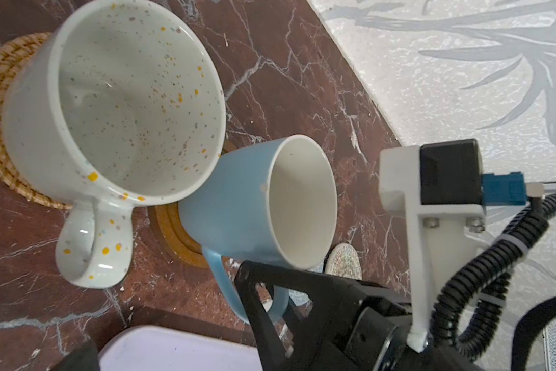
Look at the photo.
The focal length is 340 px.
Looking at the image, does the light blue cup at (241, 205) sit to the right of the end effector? no
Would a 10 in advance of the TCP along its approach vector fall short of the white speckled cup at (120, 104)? no
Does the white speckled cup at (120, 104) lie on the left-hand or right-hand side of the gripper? left
